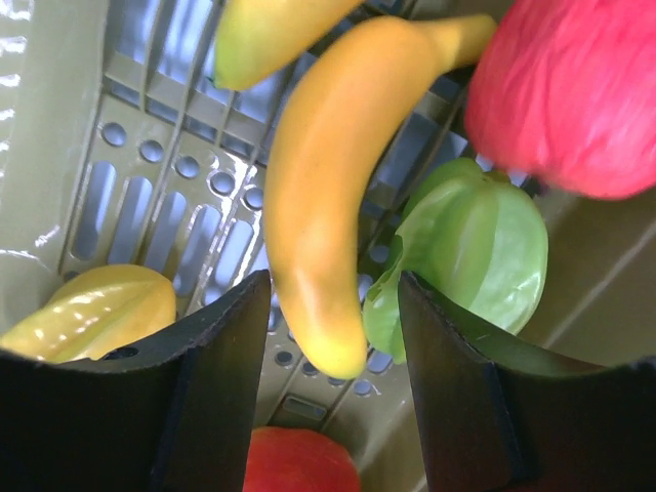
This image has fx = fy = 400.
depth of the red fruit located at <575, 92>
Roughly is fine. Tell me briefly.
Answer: 113 millimetres from the camera.
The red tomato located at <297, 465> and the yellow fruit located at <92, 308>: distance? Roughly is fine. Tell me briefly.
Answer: Roughly 131 millimetres.
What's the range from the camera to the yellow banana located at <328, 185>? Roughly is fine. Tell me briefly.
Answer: Approximately 144 millimetres.
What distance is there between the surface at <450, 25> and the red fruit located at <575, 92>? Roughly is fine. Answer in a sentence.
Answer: They're about 56 millimetres apart.
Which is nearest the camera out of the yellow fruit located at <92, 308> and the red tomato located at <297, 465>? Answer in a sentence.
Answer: Pretty sure it's the yellow fruit.
